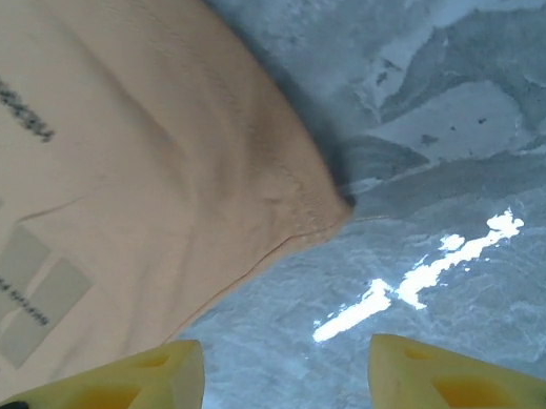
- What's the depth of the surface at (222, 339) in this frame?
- around 6.4in
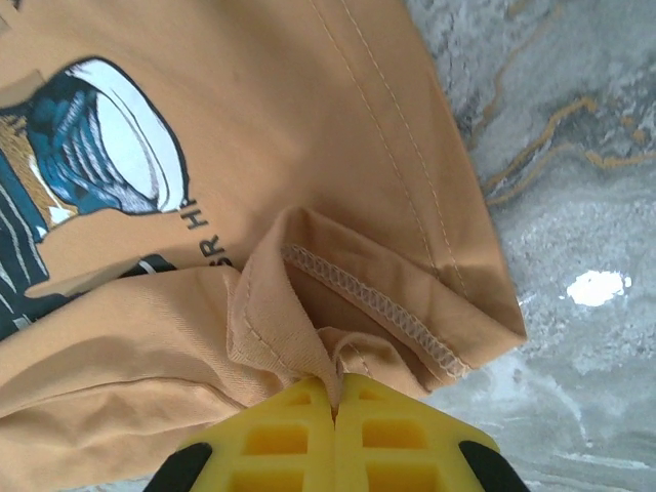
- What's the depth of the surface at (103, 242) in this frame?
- around 5.5in
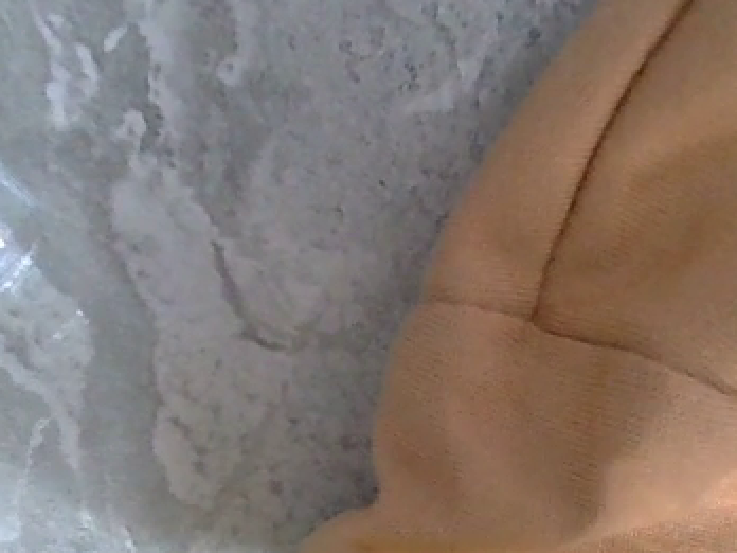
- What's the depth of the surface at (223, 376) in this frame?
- around 3.4in
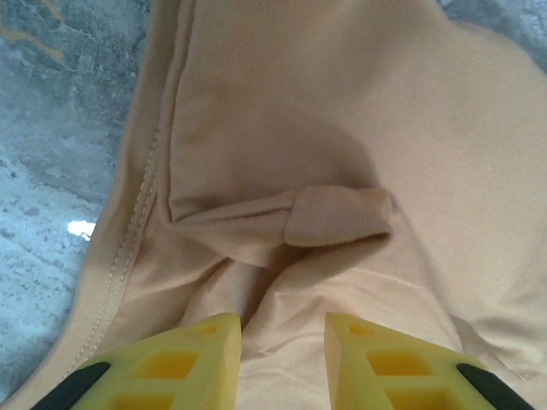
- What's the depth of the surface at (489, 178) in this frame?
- around 4.5in
